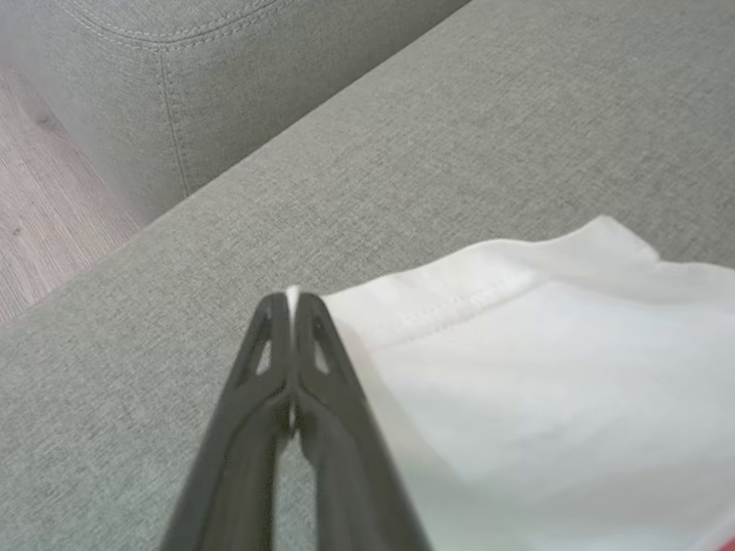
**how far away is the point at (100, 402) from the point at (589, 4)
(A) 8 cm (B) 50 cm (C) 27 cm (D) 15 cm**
(C) 27 cm

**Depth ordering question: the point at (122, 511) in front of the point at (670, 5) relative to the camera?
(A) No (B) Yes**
(B) Yes

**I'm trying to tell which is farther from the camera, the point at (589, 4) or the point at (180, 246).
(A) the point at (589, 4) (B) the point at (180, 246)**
(A) the point at (589, 4)

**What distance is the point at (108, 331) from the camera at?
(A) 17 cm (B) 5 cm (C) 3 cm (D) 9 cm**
(A) 17 cm

